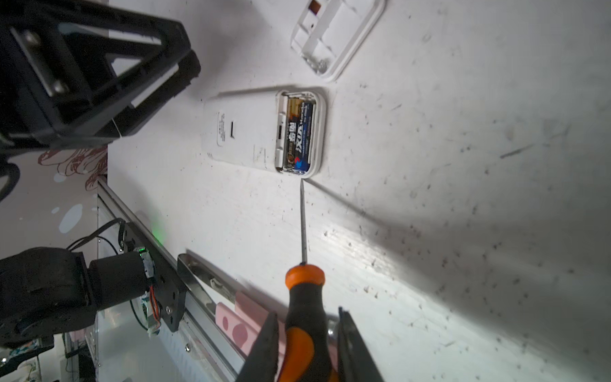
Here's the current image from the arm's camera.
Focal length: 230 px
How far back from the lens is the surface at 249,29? Around 191 millimetres.
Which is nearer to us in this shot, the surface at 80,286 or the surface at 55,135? The surface at 55,135.
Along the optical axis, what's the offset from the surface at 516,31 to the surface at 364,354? Around -32 millimetres.
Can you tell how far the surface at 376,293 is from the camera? Around 139 millimetres.
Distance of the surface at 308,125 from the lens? Around 150 millimetres.
